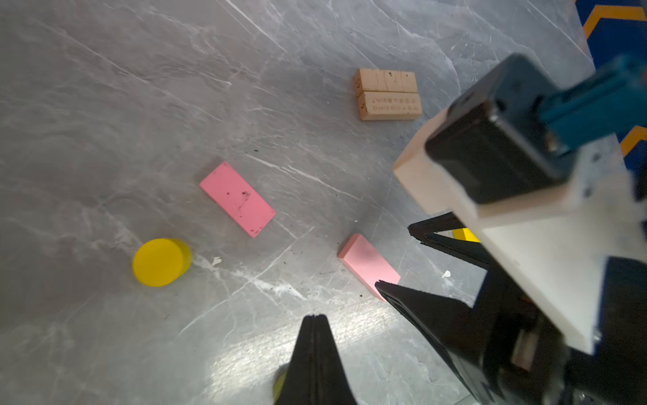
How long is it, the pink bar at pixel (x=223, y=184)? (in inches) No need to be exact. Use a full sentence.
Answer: From one end to the other, the pink bar at pixel (x=223, y=184) is roughly 2 inches.
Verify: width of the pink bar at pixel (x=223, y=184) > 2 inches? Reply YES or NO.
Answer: NO
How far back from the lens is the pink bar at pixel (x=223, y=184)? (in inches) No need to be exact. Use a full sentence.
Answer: The estimated depth of the pink bar at pixel (x=223, y=184) from the camera is 7 inches.
